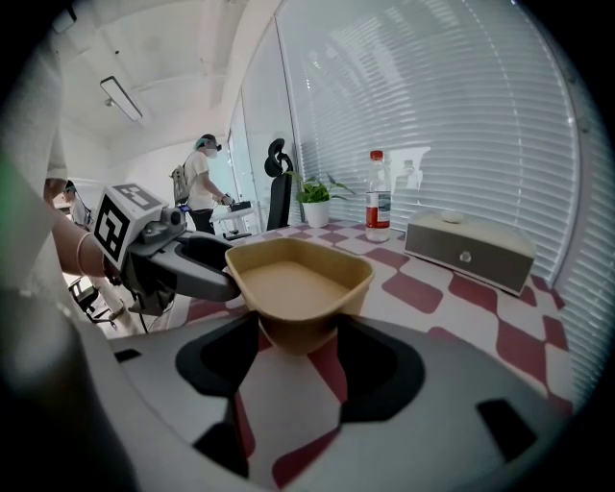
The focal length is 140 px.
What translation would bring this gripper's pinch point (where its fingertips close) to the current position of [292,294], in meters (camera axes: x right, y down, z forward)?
(-0.002, -0.005, 0.028)

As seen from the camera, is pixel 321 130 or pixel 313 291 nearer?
pixel 313 291

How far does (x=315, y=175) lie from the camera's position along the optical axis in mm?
725

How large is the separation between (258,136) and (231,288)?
4.973 feet

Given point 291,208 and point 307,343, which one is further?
point 291,208

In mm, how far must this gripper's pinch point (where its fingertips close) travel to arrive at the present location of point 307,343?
27

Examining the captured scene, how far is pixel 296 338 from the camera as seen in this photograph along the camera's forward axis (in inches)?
3.29

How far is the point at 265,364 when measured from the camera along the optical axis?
0.115 m

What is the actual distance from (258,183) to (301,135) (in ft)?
3.299

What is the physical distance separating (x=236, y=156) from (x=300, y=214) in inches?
85.97

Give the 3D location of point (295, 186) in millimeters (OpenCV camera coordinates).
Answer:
(-38, -357, 866)

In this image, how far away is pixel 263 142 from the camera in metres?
1.105

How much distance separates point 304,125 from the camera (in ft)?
2.128

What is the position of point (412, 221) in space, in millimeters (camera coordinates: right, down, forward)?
(224, -46, 249)

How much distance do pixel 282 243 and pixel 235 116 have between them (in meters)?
2.569

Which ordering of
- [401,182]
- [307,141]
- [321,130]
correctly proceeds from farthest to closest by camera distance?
[307,141] > [321,130] > [401,182]

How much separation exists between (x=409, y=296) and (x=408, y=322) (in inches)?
1.91

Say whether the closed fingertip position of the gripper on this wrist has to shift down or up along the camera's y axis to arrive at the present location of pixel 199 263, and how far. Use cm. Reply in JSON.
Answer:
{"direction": "up", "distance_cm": 3.4}

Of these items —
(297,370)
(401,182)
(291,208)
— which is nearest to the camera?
(297,370)

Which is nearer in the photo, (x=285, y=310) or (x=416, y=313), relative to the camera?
(x=285, y=310)

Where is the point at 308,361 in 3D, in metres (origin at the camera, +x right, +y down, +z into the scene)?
(0.007, 0.113, 0.117)

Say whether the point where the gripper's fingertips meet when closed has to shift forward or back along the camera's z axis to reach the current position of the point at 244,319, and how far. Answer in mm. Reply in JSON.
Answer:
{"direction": "back", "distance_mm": 30}

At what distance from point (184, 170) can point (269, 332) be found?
1.807m

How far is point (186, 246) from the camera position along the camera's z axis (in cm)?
16.1

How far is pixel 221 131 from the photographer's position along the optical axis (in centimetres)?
260.1

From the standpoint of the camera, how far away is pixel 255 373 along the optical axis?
0.106 metres

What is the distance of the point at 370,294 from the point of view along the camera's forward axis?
190mm
